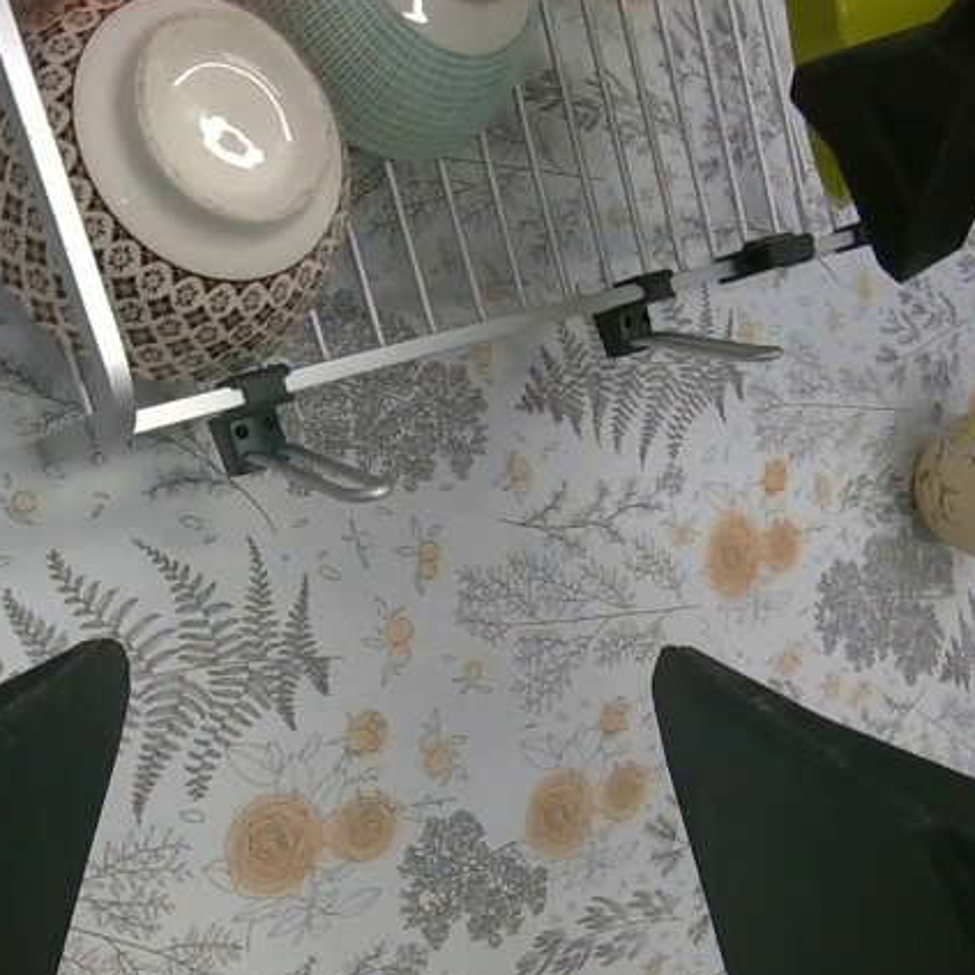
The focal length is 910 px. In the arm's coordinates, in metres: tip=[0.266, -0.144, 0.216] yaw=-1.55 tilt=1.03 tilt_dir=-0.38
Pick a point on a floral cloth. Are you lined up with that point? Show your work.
Floral cloth: at (392, 858)
Spot straight below the gripper: (85, 621)
Error right in the image ≈ 0.127 m
Error up in the image ≈ -0.103 m
Image right, in the arm's axes = (cos(yaw), sin(yaw)) = (cos(-1.55), sin(-1.55)) = (0.021, -1.000)
Image up, in the arm's axes = (-sin(yaw), cos(yaw)) = (1.000, 0.021)
Move = error right · image right + error up · image up = 0.127 · (0.021, -1.000) + (-0.103) · (1.000, 0.021) = (-0.100, -0.129) m
New position = tip + move = (0.266, -0.144) + (-0.100, -0.129) = (0.166, -0.273) m
Distance to move = √((-0.100)² + (-0.129)²) = 0.163 m
Lined up (within 0.02 m)? 0.163 ≥ 0.02, so no
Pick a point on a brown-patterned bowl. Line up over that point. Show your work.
Brown-patterned bowl: at (192, 121)
Spot straight below the gripper: (85, 621)
Error right in the image ≈ -0.004 m
Error up in the image ≈ 0.126 m
Image right, in the arm's axes = (cos(yaw), sin(yaw)) = (cos(-1.55), sin(-1.55)) = (0.021, -1.000)
Image up, in the arm's axes = (-sin(yaw), cos(yaw)) = (1.000, 0.021)
Move = error right · image right + error up · image up = -0.004 · (0.021, -1.000) + 0.126 · (1.000, 0.021) = (0.126, 0.007) m
New position = tip + move = (0.266, -0.144) + (0.126, 0.007) = (0.392, -0.137) m
Distance to move = √(0.126² + 0.007²) = 0.126 m
Lined up before moving (within 0.02 m)? 0.126 ≥ 0.02, so no
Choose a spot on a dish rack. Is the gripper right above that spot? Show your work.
Dish rack: at (653, 109)
Spot straight below the gripper: (85, 621)
Error right in the image ≈ 0.269 m
Error up in the image ≈ 0.251 m
Image right, in the arm's axes = (cos(yaw), sin(yaw)) = (cos(-1.55), sin(-1.55)) = (0.021, -1.000)
Image up, in the arm's axes = (-sin(yaw), cos(yaw)) = (1.000, 0.021)
Move = error right · image right + error up · image up = 0.269 · (0.021, -1.000) + 0.251 · (1.000, 0.021) = (0.257, -0.264) m
New position = tip + move = (0.266, -0.144) + (0.257, -0.264) = (0.523, -0.408) m
Distance to move = √(0.257² + (-0.264)²) = 0.368 m
Lined up (within 0.02 m)? 0.368 ≥ 0.02, so no
